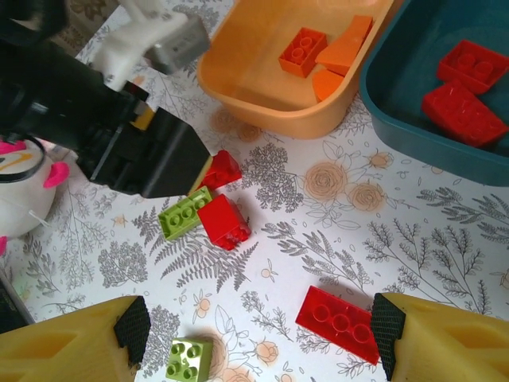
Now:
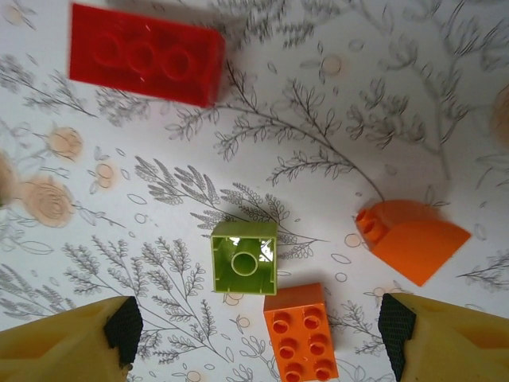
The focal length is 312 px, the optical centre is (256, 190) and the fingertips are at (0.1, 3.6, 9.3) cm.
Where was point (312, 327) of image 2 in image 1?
out of view
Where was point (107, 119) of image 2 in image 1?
[299, 345]
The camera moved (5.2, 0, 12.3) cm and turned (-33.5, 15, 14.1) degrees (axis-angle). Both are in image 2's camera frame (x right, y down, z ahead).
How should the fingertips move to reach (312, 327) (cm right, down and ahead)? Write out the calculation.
Same point in image 1: out of view, so can't triangulate
Depth ~ 15.7 cm
Right of the camera = (x - centre x) * depth / focal length = (312 - 256) * 15.7 / 312 = 2.8 cm
Down from the camera = (y - centre y) * depth / focal length = (327 - 190) * 15.7 / 312 = 6.9 cm
From the fingertips = (right, down, depth) - fingertips = (2.8, 6.9, 15.7) - (0.1, 3.6, 9.3) = (2.7, 3.3, 6.4) cm
Between the fingers? no
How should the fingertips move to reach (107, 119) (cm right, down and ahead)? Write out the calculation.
Same point in image 1: (299, 345)
Lens distortion: small
Corrected for the turn = (299, 345) rotated by (33.5, -15, -14.1) degrees = (226, 148)
Parallax in x = 226 - 107 = 119 px
Pixels from centre = 226 - 256 = -30 px
Depth = (focal length * move right - pixels from centre * move ahead) / parallax = (312 * 5.2 - (-30) * 12.3) / 119 = (1622.4 - (-369)) / 119 = 1991.4 / 119 = 16.7 cm
Right of the camera = (x - centre x) * depth / focal length = (107 - 256) * 16.7 / 312 = -8.0 cm
Down from the camera = (y - centre y) * depth / focal length = (119 - 190) * 16.7 / 312 = -3.8 cm
From the fingertips = (right, down, depth) - fingertips = (-8.0, -3.8, 16.7) - (0.1, 3.6, 9.3) = (-8.1, -7.4, 7.4) cm
Between the fingers? no
